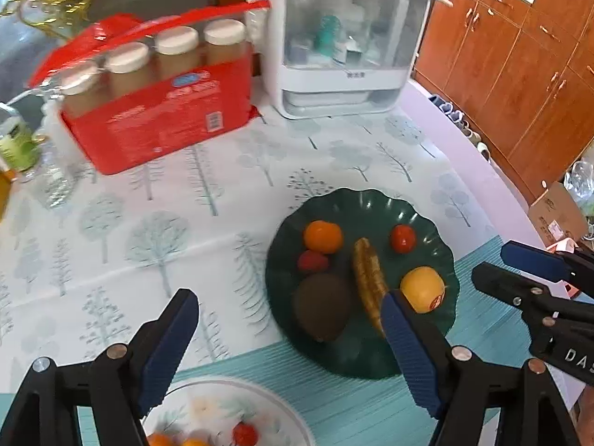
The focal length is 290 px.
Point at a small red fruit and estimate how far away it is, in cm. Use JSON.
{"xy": [312, 261], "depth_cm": 32.0}
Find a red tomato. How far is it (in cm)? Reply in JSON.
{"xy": [403, 240], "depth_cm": 34.1}
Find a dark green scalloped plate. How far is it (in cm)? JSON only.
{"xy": [359, 352], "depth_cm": 28.1}
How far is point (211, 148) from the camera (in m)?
0.449
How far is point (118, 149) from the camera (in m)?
0.372
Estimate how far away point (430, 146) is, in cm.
48.1
